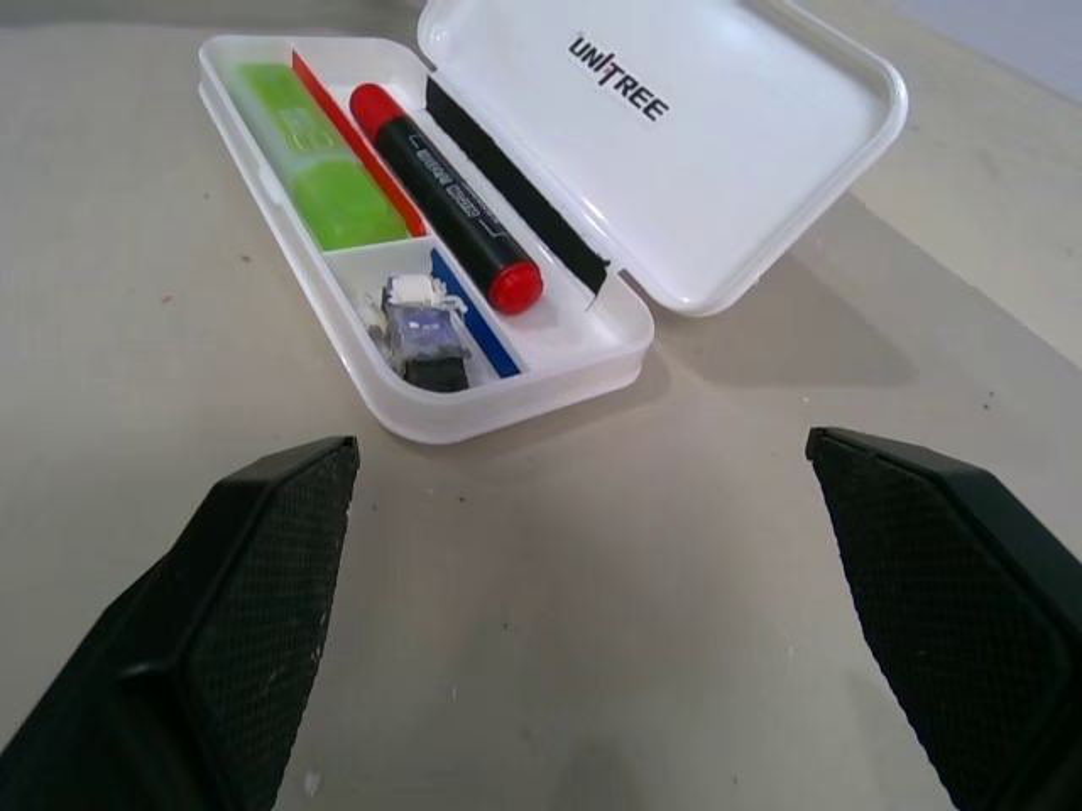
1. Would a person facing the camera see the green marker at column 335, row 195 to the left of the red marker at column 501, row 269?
No
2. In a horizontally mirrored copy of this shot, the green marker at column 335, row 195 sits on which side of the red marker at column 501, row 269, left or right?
Right
